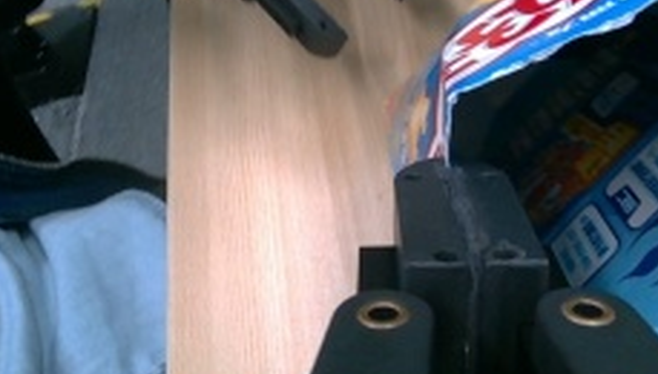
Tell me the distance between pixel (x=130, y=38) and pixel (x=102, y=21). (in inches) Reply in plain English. About 5.3 in apart.
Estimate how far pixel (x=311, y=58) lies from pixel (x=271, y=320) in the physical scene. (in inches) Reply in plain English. Straight line: 5.8 in.
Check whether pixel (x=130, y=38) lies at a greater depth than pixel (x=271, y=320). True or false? true
